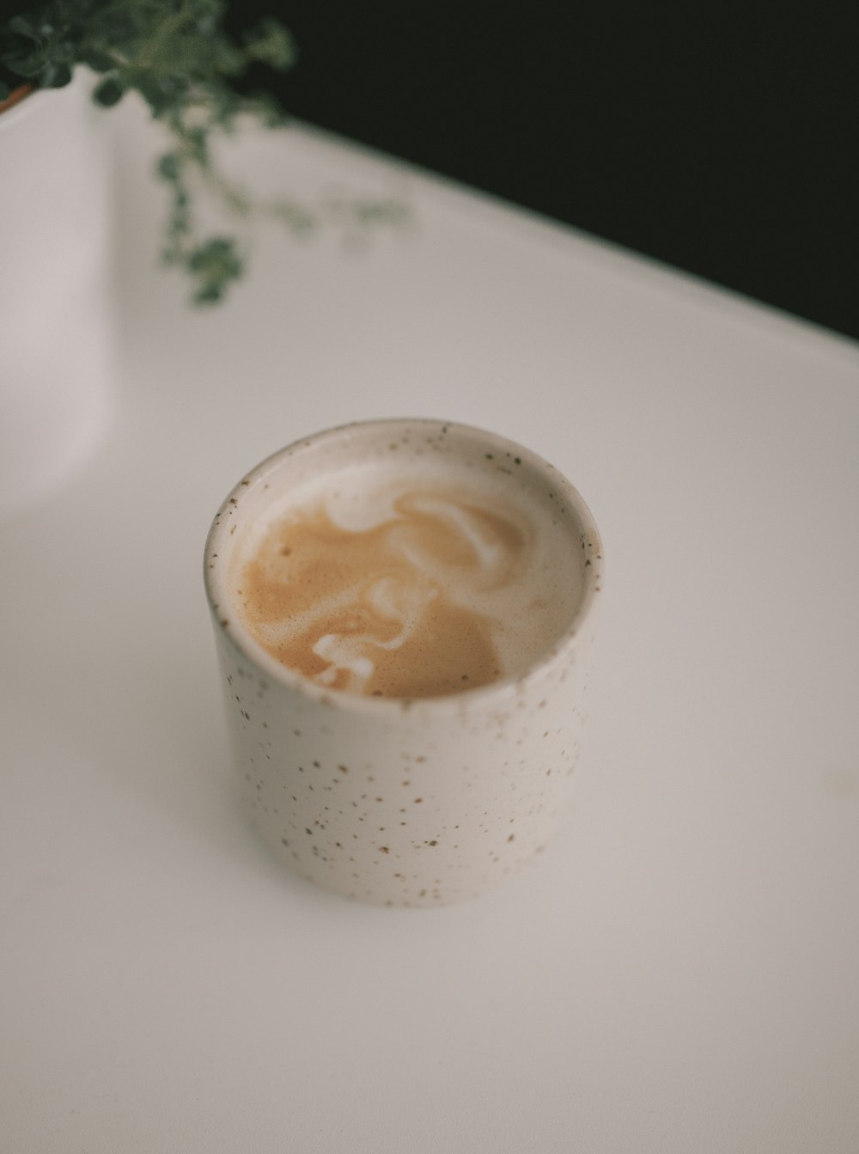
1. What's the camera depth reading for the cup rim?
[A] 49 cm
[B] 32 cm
[B] 32 cm
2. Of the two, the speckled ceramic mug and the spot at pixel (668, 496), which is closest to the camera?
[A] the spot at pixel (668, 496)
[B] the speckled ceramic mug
[B] the speckled ceramic mug
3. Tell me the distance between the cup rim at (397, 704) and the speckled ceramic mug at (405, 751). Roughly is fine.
1 cm
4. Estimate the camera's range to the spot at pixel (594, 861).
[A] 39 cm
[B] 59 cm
[A] 39 cm
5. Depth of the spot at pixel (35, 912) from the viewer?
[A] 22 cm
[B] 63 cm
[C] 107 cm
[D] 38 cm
[D] 38 cm
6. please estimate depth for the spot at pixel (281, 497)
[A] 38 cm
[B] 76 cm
[A] 38 cm
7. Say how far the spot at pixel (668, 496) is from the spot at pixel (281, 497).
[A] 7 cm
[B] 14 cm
[B] 14 cm
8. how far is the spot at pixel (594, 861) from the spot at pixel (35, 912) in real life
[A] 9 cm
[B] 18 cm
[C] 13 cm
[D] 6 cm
[C] 13 cm
